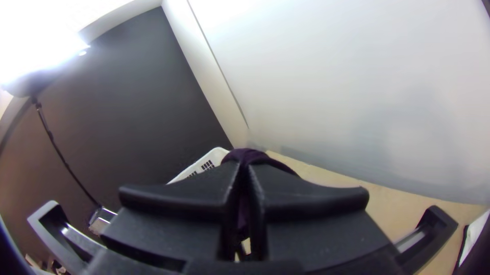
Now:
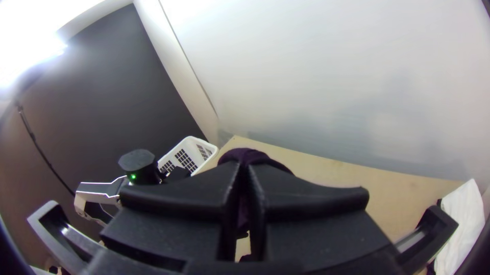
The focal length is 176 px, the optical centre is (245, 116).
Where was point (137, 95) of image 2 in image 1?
[164, 100]
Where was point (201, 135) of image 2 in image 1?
[230, 147]
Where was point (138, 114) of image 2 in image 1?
[164, 120]
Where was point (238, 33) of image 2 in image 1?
[277, 42]
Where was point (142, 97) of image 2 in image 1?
[169, 103]
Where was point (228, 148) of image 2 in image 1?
hidden
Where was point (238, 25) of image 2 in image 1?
[278, 32]
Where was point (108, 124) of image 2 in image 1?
[132, 128]
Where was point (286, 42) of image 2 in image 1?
[332, 54]
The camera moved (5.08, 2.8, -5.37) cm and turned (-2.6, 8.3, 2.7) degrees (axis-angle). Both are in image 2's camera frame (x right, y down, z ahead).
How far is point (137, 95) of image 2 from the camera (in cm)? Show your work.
In image 1: (164, 100)
Lens distortion: too large to triangulate
Estimated depth ≈ 140.0 cm
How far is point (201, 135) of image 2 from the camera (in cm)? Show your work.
In image 1: (230, 147)
Lens distortion: small
With the camera's turn undone = (230, 147) rotated by (2.6, -8.3, -2.7) degrees = (205, 141)
Shift in y = 141 - 135 = 6 px, too small to triangulate
Estimated depth ≈ 189.7 cm
